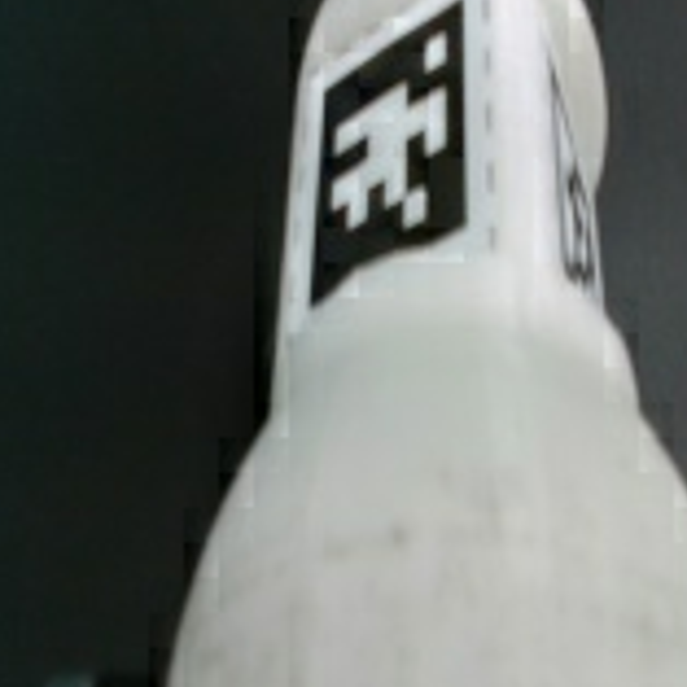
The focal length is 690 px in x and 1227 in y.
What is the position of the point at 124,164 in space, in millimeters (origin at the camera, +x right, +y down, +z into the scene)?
(-43, -20, 141)

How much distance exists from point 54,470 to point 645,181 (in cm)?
11.2

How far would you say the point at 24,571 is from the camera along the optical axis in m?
0.12

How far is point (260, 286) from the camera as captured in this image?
13.1cm

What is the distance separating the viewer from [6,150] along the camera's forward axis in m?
0.14

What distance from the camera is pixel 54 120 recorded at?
14.5cm

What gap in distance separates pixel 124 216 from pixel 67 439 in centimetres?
2.6

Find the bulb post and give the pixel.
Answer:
(439, 404)

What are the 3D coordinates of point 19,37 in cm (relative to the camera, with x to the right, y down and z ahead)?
(-6.7, -3.6, 15.1)

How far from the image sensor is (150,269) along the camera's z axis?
0.13 meters

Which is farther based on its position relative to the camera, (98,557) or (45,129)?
(45,129)

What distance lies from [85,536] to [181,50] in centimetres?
5.9

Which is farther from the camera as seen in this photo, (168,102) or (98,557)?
(168,102)

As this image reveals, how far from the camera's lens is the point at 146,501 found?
12.2cm

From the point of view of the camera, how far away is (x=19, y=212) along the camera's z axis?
14.0 centimetres

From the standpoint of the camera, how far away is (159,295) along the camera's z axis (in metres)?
0.13
